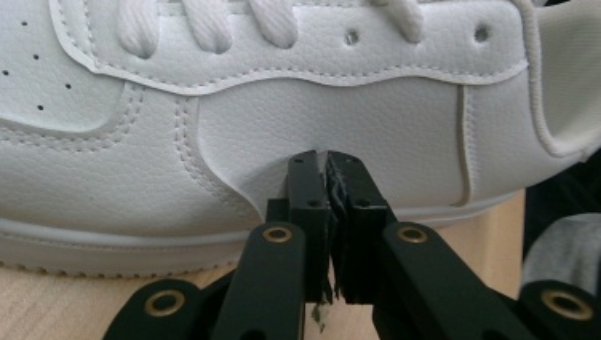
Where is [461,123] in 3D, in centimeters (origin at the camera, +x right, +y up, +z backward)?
(4.4, 1.3, -9.7)

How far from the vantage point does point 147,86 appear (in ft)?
0.236

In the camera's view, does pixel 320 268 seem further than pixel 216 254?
No

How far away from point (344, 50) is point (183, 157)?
45 mm

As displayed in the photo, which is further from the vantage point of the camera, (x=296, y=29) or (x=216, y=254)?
(x=216, y=254)

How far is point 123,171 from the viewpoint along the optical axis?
76mm

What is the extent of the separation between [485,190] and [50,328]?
143 mm

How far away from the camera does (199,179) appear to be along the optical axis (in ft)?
0.275

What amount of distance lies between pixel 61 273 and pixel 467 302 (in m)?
0.115

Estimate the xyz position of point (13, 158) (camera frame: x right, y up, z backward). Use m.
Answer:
(-0.057, 0.002, -0.067)

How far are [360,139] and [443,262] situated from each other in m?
0.042

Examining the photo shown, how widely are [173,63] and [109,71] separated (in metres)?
0.012

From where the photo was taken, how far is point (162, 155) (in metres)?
0.078

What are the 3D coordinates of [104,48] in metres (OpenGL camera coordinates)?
(-0.039, 0.024, -0.068)

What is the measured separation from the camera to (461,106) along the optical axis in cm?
9.4

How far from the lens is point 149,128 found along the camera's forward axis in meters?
0.075

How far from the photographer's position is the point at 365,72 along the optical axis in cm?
8.5

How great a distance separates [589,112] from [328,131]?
0.104 meters

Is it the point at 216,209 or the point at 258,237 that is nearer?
the point at 258,237

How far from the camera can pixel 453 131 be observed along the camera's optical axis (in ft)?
0.322

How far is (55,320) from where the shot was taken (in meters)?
0.101
